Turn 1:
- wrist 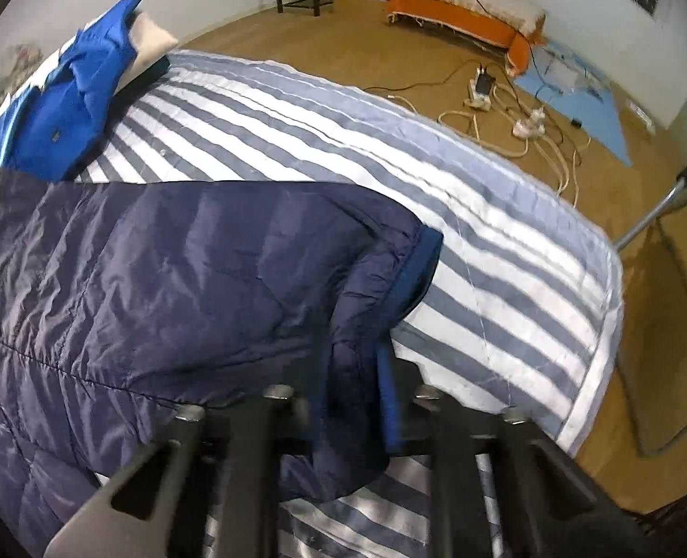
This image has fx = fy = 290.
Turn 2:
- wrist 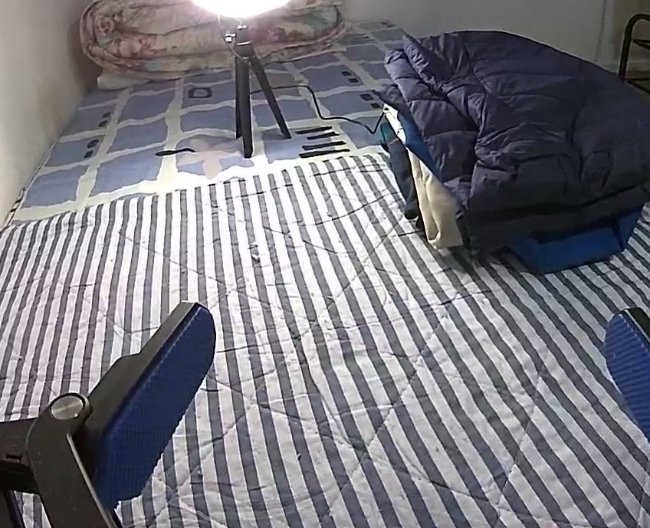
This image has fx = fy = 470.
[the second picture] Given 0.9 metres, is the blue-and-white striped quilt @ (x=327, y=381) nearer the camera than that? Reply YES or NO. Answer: YES
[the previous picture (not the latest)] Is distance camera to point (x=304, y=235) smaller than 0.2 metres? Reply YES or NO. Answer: YES
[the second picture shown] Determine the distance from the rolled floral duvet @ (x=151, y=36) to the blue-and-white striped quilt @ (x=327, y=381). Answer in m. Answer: 1.008 metres
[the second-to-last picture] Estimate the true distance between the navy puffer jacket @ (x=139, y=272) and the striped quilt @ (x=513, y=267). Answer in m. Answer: 0.254 metres
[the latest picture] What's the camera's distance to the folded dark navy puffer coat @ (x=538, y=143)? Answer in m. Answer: 0.437 metres
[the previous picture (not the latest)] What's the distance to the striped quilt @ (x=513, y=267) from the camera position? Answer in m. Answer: 0.174 metres
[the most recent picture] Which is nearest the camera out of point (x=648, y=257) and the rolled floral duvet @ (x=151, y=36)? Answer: Point (x=648, y=257)
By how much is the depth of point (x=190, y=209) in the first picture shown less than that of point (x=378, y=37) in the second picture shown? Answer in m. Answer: 1.177 metres
